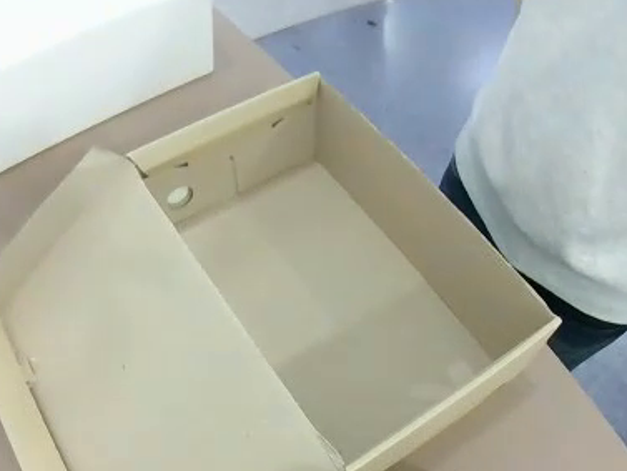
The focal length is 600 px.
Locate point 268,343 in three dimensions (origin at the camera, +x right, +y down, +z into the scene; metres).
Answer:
(-0.041, 0.099, 0.545)

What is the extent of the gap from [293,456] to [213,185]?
1.050ft

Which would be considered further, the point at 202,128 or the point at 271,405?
the point at 202,128

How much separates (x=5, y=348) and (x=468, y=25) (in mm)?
2465

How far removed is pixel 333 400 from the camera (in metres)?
0.517

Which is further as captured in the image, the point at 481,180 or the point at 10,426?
the point at 481,180

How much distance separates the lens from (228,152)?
0.588 meters

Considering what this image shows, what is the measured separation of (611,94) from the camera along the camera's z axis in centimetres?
49.4

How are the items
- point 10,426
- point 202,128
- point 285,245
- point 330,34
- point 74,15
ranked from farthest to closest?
point 330,34, point 74,15, point 285,245, point 202,128, point 10,426

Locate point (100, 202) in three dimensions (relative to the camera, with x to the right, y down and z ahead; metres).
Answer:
(-0.186, -0.032, 0.506)

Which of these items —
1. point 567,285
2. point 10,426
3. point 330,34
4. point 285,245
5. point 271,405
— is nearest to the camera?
point 271,405

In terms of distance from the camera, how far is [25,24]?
74.3 centimetres

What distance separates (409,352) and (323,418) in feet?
0.343

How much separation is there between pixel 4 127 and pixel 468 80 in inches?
78.03

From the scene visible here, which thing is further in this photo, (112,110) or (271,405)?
(112,110)

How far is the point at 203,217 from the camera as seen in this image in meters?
0.626

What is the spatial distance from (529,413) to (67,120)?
0.598 meters

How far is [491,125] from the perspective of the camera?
66.7cm

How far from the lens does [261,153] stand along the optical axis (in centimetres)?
61.8

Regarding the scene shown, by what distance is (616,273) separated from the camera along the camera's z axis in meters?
0.595

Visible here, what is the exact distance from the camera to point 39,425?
46.8cm

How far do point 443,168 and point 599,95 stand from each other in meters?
1.502

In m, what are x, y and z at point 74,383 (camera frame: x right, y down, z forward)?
(-0.202, 0.124, 0.470)
